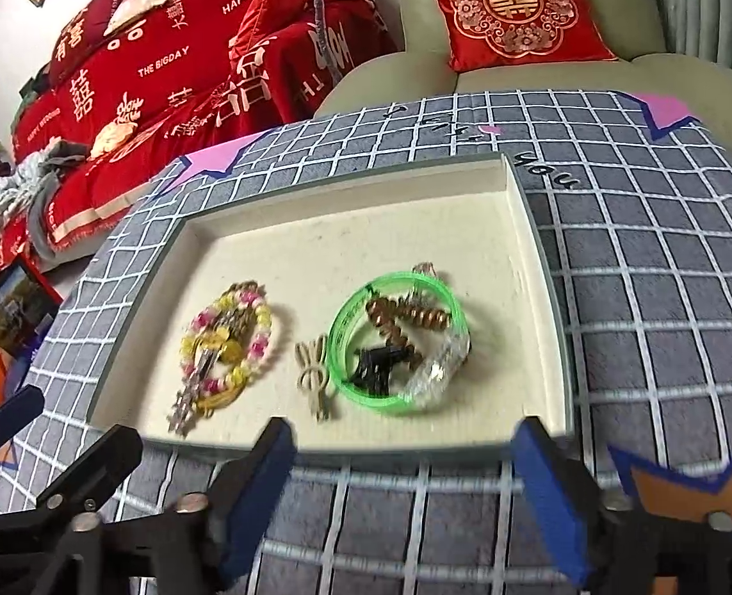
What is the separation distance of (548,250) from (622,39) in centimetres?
96.7

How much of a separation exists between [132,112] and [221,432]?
1843 millimetres

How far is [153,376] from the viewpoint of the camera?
0.26 m

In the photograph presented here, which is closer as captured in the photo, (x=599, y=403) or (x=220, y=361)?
(x=599, y=403)

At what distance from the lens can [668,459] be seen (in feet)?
0.43

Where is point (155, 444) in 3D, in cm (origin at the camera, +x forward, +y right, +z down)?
(19.7, -12.6, 8.3)

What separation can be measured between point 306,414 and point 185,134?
3.466 feet

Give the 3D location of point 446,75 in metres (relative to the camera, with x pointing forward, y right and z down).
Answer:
(0.757, 0.164, -0.491)

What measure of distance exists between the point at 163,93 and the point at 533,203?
1.71 meters

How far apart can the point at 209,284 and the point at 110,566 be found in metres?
0.27

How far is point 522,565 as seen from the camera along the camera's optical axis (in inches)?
5.00

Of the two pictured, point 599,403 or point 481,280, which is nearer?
point 599,403

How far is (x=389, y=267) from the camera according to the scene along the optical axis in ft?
0.85

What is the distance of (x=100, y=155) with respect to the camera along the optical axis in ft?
4.44

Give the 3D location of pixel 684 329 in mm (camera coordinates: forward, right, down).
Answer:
(168, 179, 15)

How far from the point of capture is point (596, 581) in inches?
1.94

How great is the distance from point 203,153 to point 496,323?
0.52 metres

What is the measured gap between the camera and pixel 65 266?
63.30 inches

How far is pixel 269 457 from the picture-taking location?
0.303 ft

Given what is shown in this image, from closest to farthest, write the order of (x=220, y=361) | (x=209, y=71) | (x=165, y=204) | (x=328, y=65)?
1. (x=220, y=361)
2. (x=165, y=204)
3. (x=328, y=65)
4. (x=209, y=71)

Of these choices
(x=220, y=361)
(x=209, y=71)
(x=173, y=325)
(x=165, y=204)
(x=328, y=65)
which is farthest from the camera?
(x=209, y=71)

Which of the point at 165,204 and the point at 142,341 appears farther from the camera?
the point at 165,204

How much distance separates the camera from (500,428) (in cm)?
17.0
